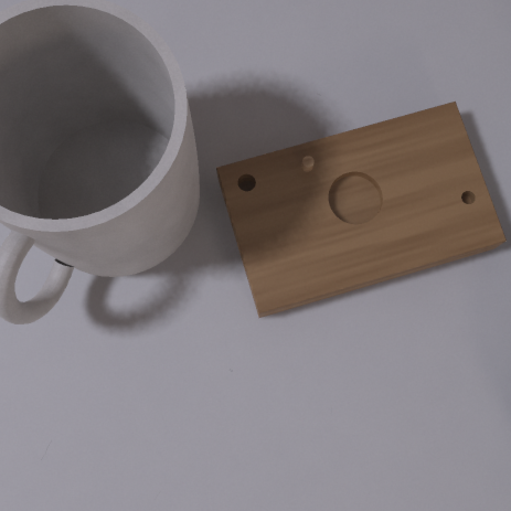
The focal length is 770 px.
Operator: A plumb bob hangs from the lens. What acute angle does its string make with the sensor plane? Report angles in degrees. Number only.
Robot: 79
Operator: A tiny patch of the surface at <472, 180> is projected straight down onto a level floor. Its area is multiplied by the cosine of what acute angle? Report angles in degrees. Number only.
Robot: 0
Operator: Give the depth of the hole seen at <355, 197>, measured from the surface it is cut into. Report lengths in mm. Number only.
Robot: 7
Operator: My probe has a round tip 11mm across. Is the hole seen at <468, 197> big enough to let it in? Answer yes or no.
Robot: No
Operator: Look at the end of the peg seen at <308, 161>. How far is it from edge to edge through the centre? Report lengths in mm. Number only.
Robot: 6
